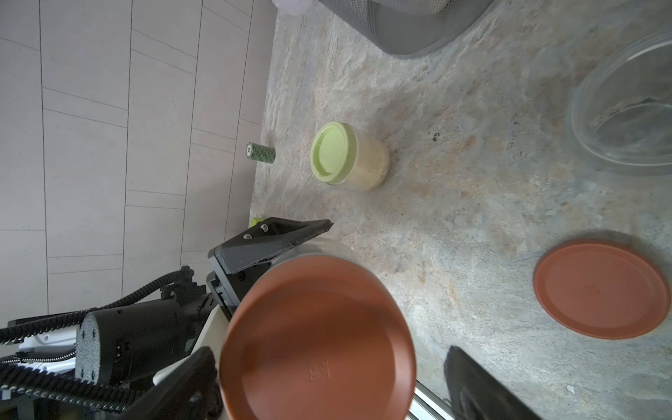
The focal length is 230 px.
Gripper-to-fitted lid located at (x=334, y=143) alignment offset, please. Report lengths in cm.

Right: 1.0 cm and up: 3.2 cm

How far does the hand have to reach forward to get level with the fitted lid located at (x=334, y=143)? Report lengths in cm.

28.5 cm

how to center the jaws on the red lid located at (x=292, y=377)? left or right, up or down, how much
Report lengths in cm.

Left: 1.4 cm and down: 0.7 cm

